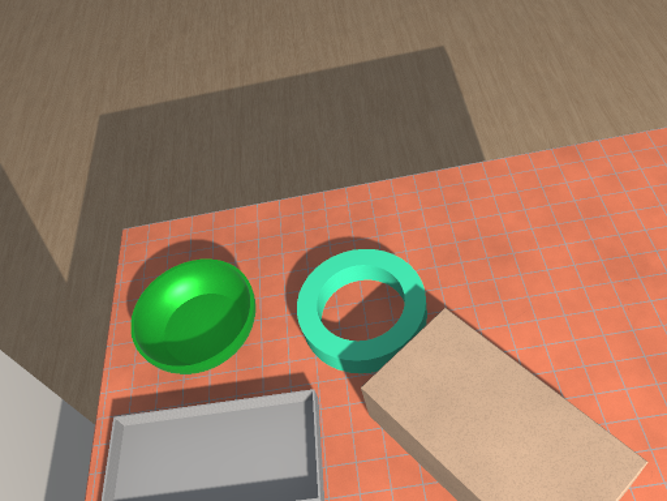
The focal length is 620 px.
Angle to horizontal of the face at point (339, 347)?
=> 0 deg.
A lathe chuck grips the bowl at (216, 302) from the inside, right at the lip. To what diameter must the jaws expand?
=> 0.105 m.
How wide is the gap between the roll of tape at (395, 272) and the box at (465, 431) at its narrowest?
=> 0.014 m.
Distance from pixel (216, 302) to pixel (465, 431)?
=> 0.263 m.
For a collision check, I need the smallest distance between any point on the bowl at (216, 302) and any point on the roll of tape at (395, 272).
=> 0.036 m.
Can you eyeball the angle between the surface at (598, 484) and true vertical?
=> 90 deg.
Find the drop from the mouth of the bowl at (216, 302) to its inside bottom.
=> 0.029 m.
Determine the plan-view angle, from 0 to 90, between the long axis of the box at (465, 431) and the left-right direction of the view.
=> 48 deg.
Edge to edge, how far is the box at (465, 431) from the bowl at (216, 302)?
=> 0.117 m.
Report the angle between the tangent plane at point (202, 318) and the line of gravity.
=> 90 deg.
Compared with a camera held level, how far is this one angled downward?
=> 52 deg.
